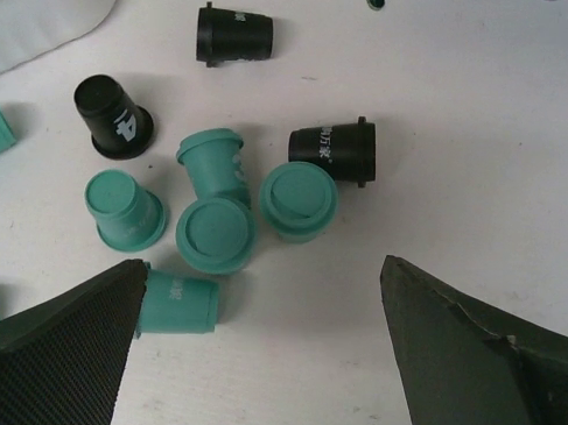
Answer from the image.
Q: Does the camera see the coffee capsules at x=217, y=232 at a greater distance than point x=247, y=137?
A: no
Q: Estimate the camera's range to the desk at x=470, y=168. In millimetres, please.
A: 256 millimetres
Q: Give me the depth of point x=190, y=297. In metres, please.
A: 0.207 metres
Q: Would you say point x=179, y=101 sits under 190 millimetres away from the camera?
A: no
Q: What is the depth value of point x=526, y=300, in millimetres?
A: 231 millimetres
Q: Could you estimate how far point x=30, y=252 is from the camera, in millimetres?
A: 243 millimetres
